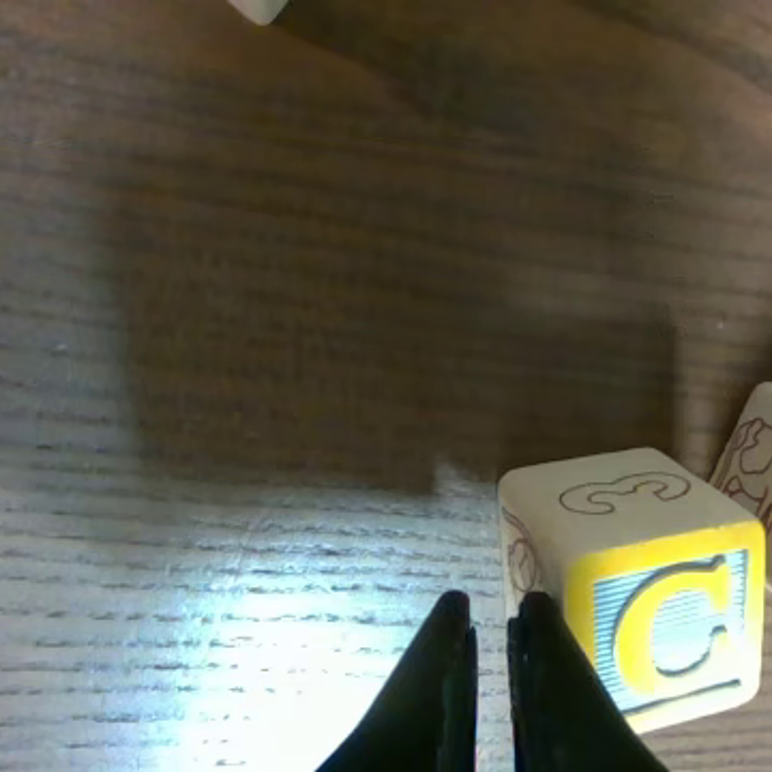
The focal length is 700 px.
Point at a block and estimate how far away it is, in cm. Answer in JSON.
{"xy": [627, 539], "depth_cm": 9.0}
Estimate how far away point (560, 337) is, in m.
0.112
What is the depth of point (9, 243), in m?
0.089
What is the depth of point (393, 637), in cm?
11.7
